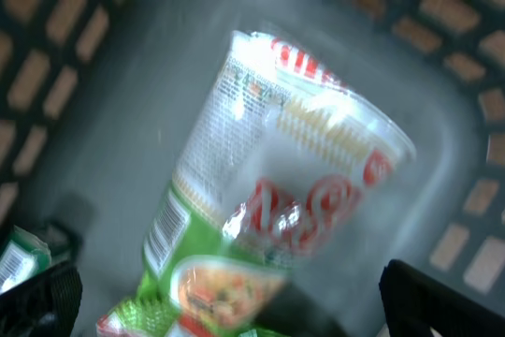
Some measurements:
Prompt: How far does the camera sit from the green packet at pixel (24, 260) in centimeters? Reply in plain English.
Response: About 16.0 centimeters.

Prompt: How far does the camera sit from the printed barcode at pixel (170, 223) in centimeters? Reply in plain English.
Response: About 13.1 centimeters.

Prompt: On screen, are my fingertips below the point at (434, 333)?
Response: No.

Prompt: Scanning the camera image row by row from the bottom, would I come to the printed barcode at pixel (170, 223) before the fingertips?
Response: No.

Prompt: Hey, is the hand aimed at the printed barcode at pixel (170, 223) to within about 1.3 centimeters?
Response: No

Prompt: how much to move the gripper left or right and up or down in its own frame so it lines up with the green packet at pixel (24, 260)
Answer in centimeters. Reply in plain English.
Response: Move the gripper 11.0 centimeters to the left and 4.2 centimeters down.

